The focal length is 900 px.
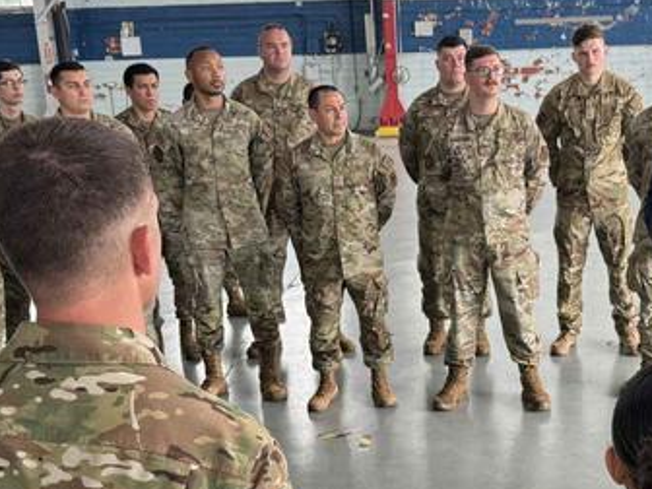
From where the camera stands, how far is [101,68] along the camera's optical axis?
40.9 ft

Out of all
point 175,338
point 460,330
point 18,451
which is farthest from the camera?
point 175,338

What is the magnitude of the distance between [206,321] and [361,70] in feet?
27.9

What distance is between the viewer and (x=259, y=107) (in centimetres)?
511

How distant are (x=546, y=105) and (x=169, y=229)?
6.79 ft

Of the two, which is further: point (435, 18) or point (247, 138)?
point (435, 18)

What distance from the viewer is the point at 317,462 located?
369 cm

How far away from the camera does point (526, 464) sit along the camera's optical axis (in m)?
3.53

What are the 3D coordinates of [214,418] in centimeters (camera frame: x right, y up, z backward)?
(-13, -21, -107)

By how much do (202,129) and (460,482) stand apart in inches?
78.8

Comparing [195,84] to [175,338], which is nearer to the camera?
[195,84]

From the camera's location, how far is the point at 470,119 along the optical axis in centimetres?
397

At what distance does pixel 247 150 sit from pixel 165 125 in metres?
0.42

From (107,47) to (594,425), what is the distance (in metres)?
10.2

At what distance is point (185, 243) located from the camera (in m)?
4.39

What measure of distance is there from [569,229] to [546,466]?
1547 mm

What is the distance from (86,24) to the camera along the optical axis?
12.4m

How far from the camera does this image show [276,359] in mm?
4404

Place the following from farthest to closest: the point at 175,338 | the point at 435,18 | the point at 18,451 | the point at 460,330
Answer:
the point at 435,18, the point at 175,338, the point at 460,330, the point at 18,451

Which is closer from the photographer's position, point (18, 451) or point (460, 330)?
point (18, 451)

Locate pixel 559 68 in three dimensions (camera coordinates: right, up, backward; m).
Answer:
(3.11, 2.33, -11.90)

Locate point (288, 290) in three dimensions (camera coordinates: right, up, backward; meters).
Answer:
(-0.25, -0.31, -6.06)

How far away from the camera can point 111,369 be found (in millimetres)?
1107
